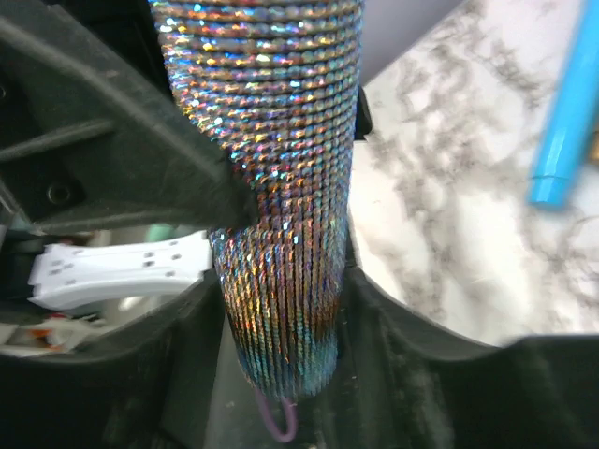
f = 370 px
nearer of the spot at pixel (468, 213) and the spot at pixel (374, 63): The spot at pixel (468, 213).
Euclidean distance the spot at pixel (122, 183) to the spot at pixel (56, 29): 0.035 meters.
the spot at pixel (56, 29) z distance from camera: 0.075 meters.
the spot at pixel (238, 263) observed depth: 0.094 meters.
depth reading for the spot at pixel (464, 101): 0.390 meters.
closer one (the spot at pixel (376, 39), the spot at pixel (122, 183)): The spot at pixel (122, 183).
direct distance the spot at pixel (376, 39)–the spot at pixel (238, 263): 0.501 meters.
